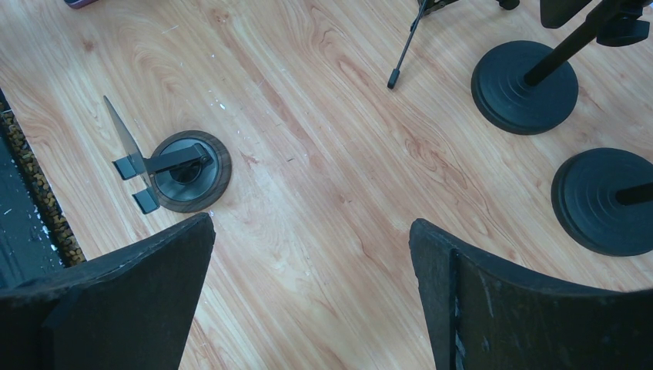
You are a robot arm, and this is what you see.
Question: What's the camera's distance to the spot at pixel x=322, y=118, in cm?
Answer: roughly 37.8 centimeters

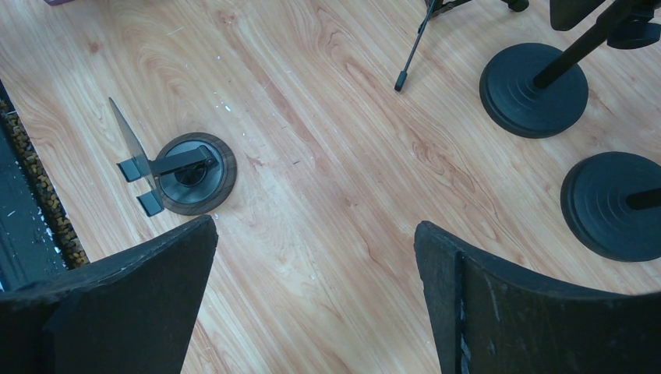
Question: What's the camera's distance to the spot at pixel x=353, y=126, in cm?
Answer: roughly 37.6 centimeters

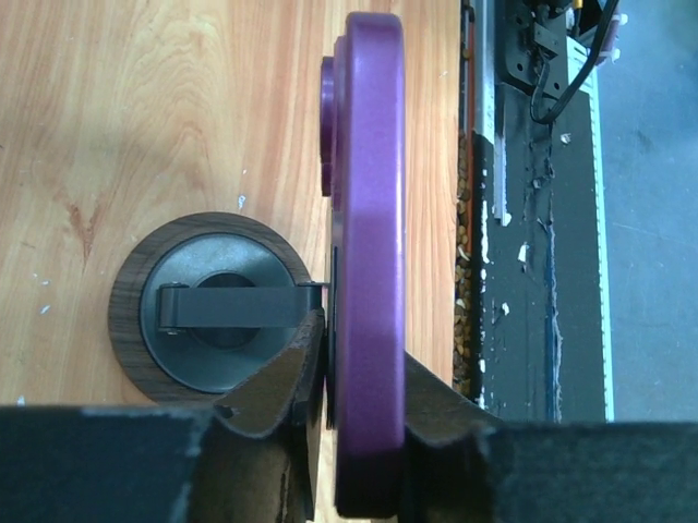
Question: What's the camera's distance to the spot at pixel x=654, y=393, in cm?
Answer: roughly 36.9 centimeters

